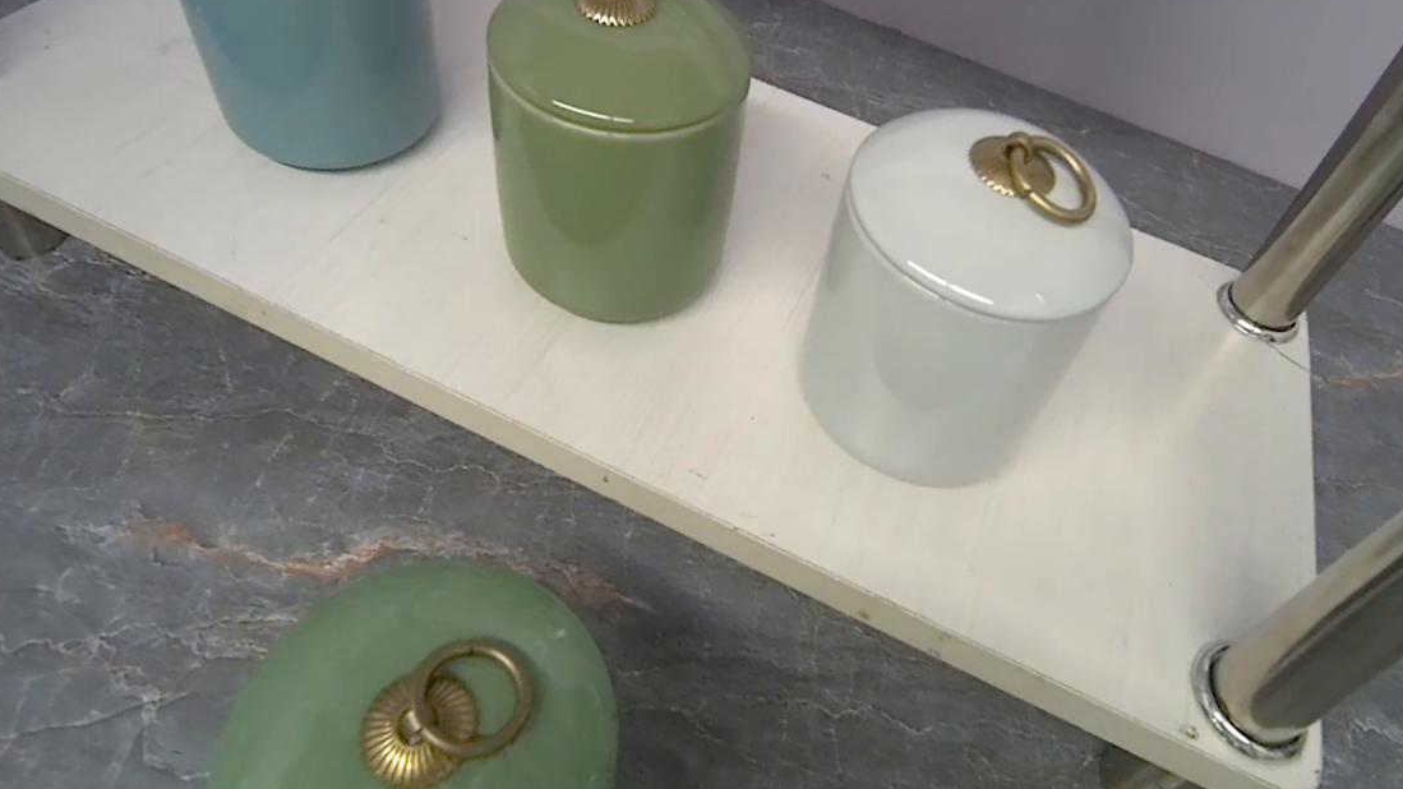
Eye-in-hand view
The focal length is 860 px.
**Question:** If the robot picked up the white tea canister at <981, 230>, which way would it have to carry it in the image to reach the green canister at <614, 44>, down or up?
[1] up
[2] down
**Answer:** 1

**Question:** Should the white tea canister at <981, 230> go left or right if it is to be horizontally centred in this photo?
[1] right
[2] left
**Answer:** 2

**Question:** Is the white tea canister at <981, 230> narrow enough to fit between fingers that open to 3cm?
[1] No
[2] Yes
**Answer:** 1

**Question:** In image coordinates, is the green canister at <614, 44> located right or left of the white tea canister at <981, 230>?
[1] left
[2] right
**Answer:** 1

